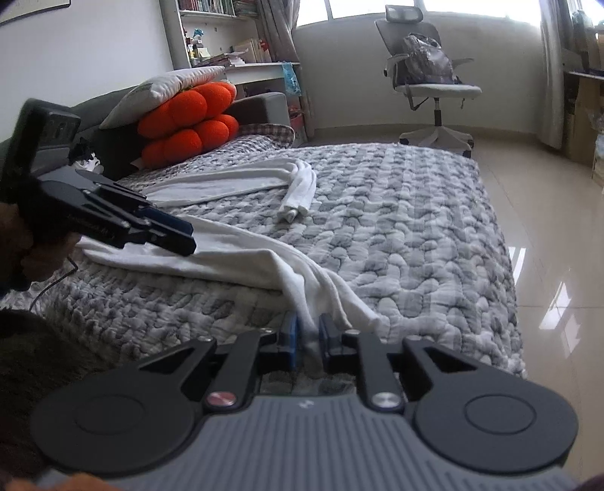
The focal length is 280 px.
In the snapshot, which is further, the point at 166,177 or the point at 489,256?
the point at 166,177

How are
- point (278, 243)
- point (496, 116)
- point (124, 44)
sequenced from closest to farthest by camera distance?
point (278, 243) < point (124, 44) < point (496, 116)

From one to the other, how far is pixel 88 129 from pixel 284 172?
99.8 cm

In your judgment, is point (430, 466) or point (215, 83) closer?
point (430, 466)

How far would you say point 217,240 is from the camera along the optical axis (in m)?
0.29

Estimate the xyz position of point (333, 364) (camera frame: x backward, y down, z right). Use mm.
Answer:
(-93, 40, 11)

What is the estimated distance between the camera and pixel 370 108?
217.9 centimetres

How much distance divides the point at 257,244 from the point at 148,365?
0.631 feet

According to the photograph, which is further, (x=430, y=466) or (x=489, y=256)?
(x=489, y=256)

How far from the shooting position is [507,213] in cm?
96.0

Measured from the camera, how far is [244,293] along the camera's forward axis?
0.21m

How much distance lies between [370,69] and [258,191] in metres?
2.22

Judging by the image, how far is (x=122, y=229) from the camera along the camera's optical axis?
0.17m

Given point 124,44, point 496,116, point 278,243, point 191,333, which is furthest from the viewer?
point 496,116

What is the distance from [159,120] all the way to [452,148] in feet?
5.69

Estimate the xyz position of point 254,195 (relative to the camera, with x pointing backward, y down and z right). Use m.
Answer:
(-0.384, -0.077, -0.068)

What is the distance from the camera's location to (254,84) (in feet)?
6.65

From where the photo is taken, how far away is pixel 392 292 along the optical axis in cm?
18.4

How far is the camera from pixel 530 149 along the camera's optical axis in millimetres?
1558

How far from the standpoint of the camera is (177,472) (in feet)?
0.11

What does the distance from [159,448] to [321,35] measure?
2680 millimetres

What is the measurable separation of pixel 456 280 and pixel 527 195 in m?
1.36

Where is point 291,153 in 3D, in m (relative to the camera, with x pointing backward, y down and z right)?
(-0.541, -0.196, -0.023)
